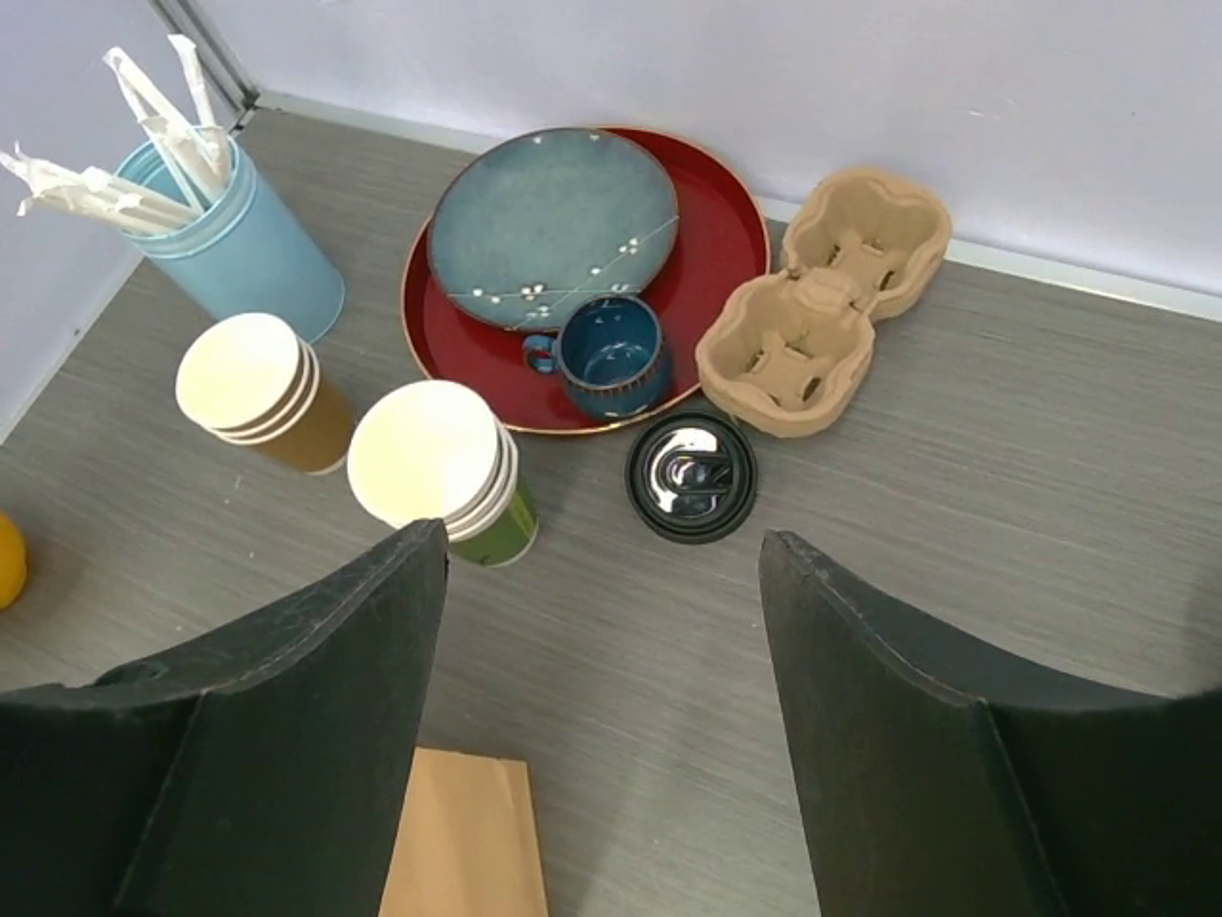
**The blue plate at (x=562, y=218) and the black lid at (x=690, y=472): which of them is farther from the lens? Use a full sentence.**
Between the blue plate at (x=562, y=218) and the black lid at (x=690, y=472), the greater distance from the camera belongs to the blue plate.

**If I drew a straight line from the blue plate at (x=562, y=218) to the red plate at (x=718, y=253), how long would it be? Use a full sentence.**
The blue plate at (x=562, y=218) and the red plate at (x=718, y=253) sit about 13.8 cm from each other.

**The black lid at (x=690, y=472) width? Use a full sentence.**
The black lid at (x=690, y=472) has a width of 8.8 cm.

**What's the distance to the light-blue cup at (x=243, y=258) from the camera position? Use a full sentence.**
The range from the camera to the light-blue cup at (x=243, y=258) is 54.2 cm.

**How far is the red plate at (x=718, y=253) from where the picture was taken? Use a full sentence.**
The distance between the lens and the red plate at (x=718, y=253) is 61.2 cm.

